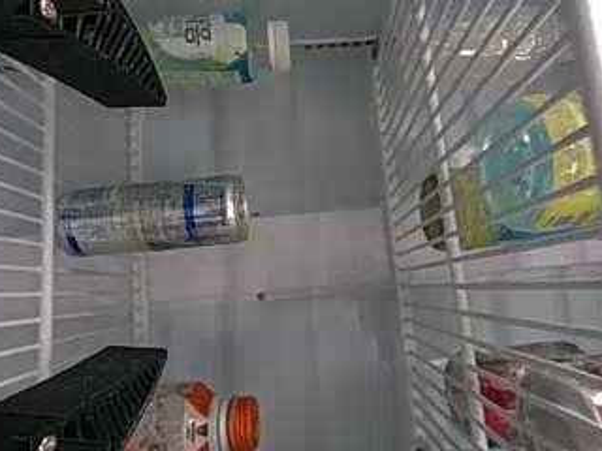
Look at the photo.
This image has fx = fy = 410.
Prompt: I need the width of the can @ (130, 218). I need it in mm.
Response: 48 mm

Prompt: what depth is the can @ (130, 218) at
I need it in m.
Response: 0.290 m

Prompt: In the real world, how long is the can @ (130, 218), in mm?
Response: 134 mm

